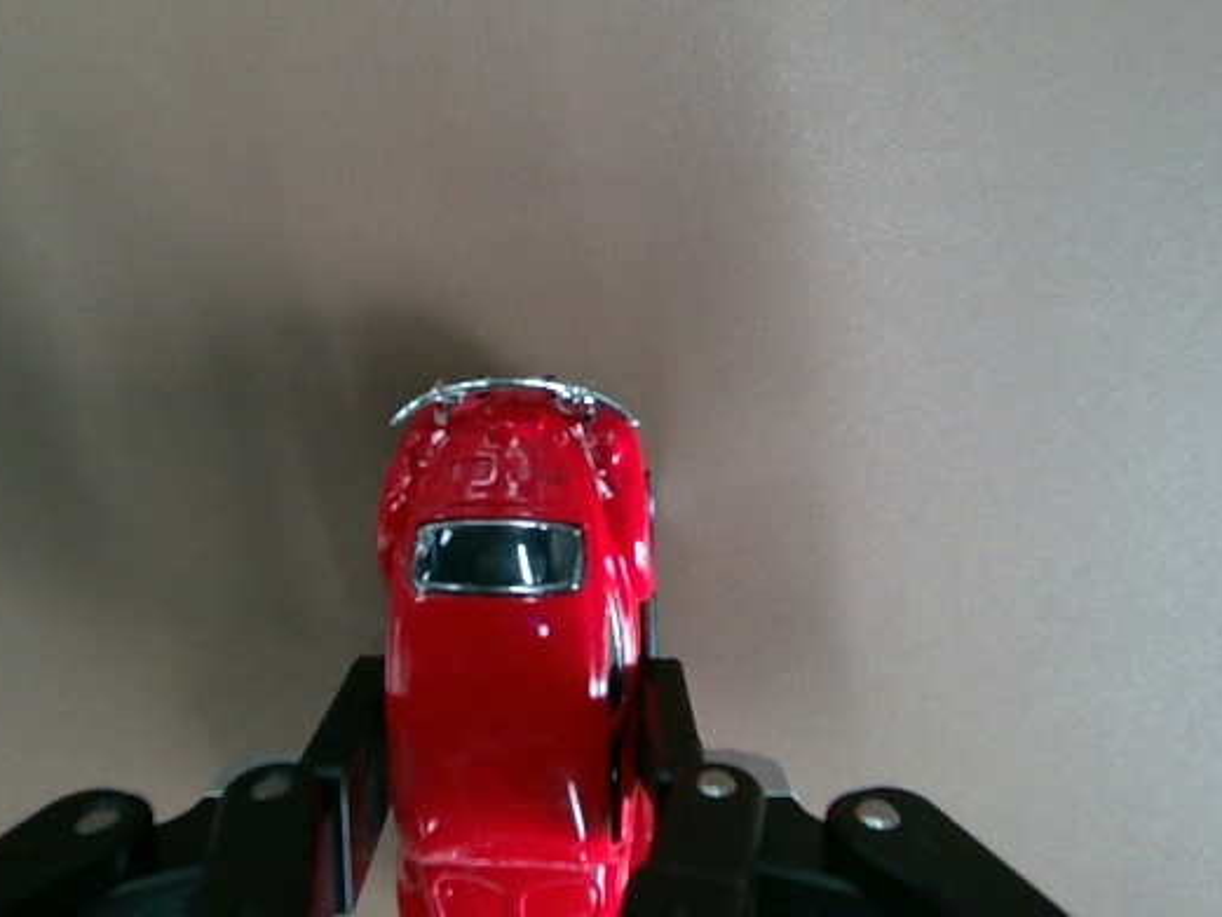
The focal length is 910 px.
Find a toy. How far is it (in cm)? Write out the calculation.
Pixel: (510, 566)
Edges: (388, 647), (643, 647)
Span in pixels = 643 - 388 = 255 px
Physical span: about 3.8 cm
Distance = focal length * physical span / span in pixels = 910 * 3.8 / 255 = 13.6 cm
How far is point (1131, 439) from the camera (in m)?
0.147
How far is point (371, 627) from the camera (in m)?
0.168
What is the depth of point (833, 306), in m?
0.149
